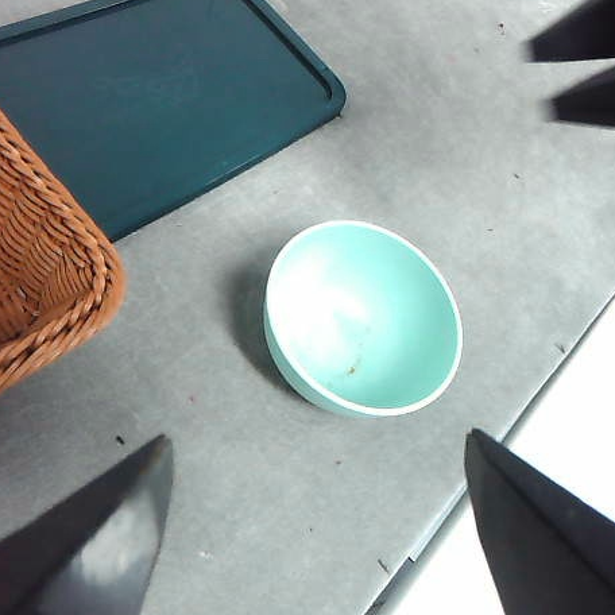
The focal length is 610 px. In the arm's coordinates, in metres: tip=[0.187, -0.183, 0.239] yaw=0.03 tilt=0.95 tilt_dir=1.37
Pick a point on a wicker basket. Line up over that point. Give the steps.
Wicker basket: at (34, 274)
Where the gripper would land: (187, 589)
Gap right in the picture ≈ -0.099 m
Gap up in the picture ≈ 0.141 m
Picture right, in the arm's axes = (cos(yaw), sin(yaw)) = (cos(0.03), sin(0.03)) = (1.000, 0.030)
Picture up, in the arm's axes = (-sin(yaw), cos(yaw)) = (-0.030, 1.000)
Move = gap right × picture right + gap up × picture up = -0.099 × (1.000, 0.030) + 0.141 × (-0.030, 1.000) = (-0.103, 0.138) m
Goal = tip + move = (0.187, -0.183) + (-0.103, 0.138) = (0.084, -0.045) m
Distance to move = √((-0.103)² + 0.138²) = 0.172 m
Lined up to begin with (within 0.02 m)? 0.172 ≥ 0.02, so no
